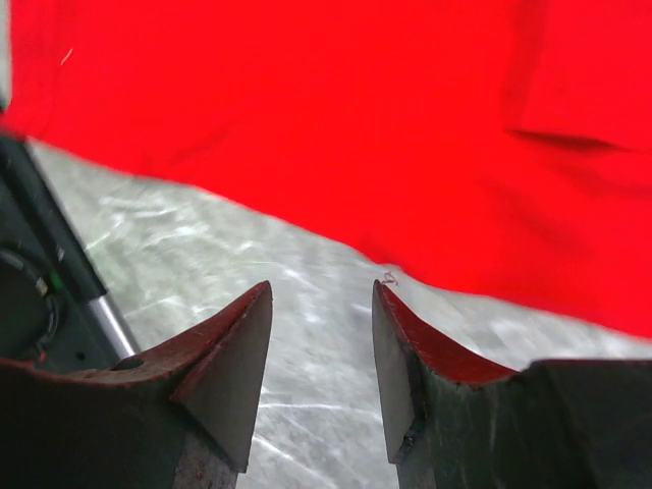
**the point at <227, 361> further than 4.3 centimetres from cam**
Yes.

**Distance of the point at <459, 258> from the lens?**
I'd estimate 21.5 centimetres.

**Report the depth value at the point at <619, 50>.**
It's roughly 17.3 centimetres from the lens.

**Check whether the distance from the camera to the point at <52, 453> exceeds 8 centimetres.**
No.

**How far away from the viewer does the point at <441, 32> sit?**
The point at <441, 32> sits about 17.5 centimetres away.

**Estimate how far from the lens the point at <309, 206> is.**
Looks like 20.9 centimetres.

